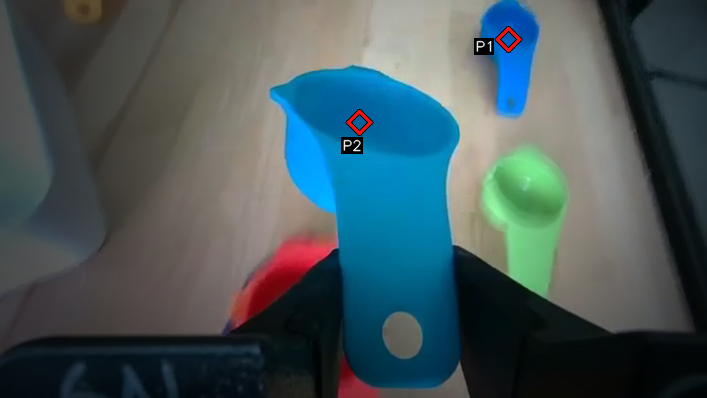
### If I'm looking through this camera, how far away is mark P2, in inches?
Looks like 4.5 inches.

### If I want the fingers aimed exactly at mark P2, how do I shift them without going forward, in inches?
Jog 0.4 inches left and 1.5 inches up.

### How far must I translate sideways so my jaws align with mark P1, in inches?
It comes to 5.8 inches right.

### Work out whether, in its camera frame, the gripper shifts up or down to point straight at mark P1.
Move up in the image.

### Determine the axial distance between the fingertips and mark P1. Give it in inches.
Around 12.2 inches to go.

